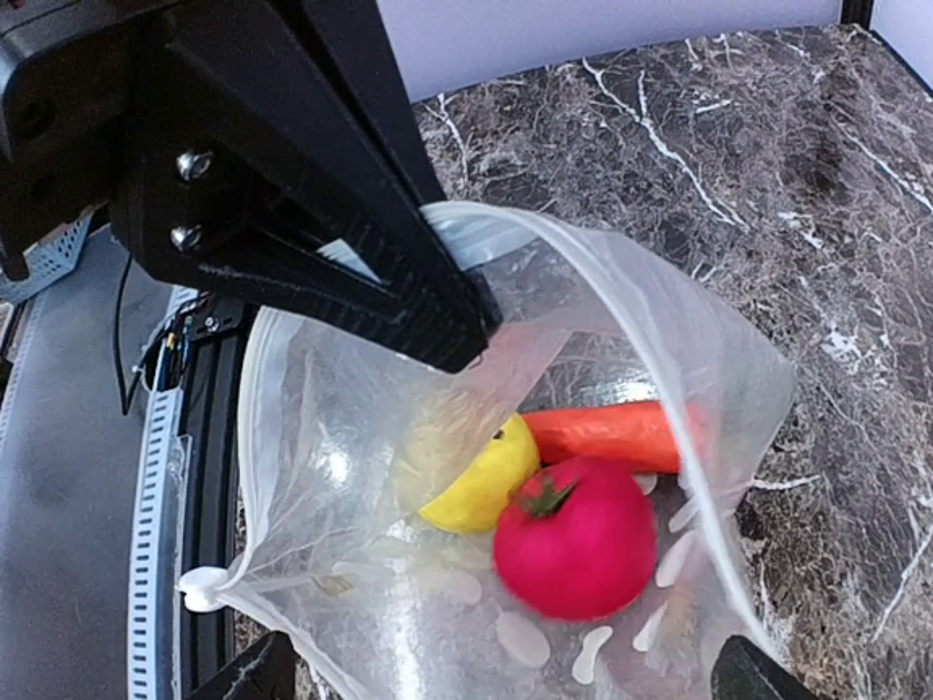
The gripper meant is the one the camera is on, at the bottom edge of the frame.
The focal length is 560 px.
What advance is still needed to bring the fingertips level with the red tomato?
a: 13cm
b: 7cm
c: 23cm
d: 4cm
a
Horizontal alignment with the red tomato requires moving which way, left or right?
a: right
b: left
a
